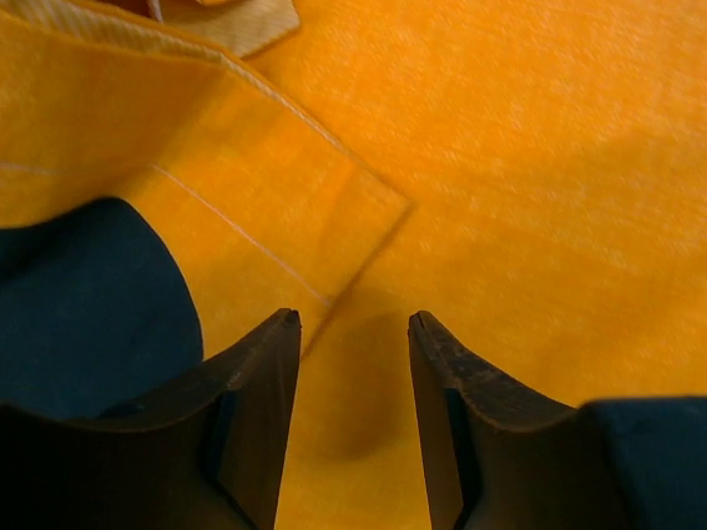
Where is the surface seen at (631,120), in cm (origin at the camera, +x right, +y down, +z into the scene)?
(10.0, -5.2, 16.9)

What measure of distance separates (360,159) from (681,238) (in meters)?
0.118

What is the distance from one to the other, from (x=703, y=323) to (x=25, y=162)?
22.5 cm

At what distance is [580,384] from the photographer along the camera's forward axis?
169mm

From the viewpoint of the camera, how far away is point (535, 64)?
0.570ft

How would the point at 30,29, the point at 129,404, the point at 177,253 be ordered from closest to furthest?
the point at 129,404 → the point at 30,29 → the point at 177,253

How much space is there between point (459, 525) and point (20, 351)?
0.177 m

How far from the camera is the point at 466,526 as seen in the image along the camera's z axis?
0.093 m

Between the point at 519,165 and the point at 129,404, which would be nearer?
the point at 129,404

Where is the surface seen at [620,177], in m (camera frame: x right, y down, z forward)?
(0.096, -0.031, 0.170)

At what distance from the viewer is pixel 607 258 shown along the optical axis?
170 millimetres

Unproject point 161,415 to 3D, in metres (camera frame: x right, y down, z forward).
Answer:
(-0.028, 0.022, 0.072)

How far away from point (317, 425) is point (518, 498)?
122 mm

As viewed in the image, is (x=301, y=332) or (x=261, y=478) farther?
(x=301, y=332)

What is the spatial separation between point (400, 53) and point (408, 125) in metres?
0.027

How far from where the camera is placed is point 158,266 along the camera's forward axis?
184 mm

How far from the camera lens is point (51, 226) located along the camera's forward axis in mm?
186

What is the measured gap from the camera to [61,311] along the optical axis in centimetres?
18.8

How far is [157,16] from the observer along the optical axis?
0.519 ft

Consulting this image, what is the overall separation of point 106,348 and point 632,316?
7.59 inches

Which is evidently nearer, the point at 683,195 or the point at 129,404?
the point at 129,404

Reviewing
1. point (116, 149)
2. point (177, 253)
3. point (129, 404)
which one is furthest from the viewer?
point (177, 253)

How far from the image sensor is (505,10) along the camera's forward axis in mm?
176
